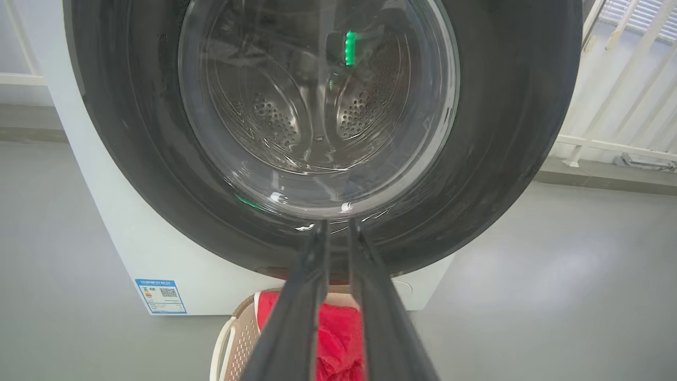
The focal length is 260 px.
Can you tell how far the spot at pixel (84,290) is from the camera? about 50.6 cm
I need the depth offset of the spot at pixel (615,131) relative to the spot at pixel (514,292), please. about 58.6 cm
What's the range from the camera to the spot at pixel (193,297)? about 49.2 cm
What's the depth to the spot at pixel (525,365)? about 58.9 cm
Camera distance of the spot at pixel (95,166)? about 32.7 cm
Work out how far the spot at pixel (97,193) is from the camera's viewpoint. about 35.0 cm
